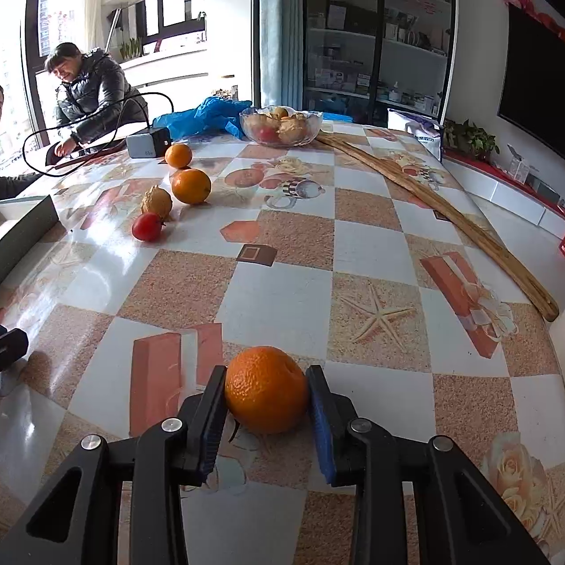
To grab the orange at [266, 389] from the side while staying clear of the long wooden stick at [421, 195], approach from its left or right side, camera's view?
Left.

Suppose this photo were printed on window glass so it reads correctly from indoors. Seen from outdoors, is the long wooden stick at [421, 195] to the left or right of the orange at [266, 389]?
Left.

